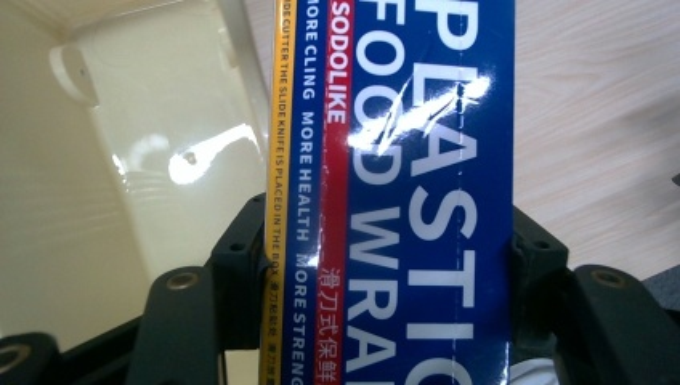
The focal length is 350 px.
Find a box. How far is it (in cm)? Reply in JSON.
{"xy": [390, 186], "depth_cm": 7.7}
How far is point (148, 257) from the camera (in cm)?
32.3
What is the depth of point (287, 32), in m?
0.08
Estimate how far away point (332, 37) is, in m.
0.08
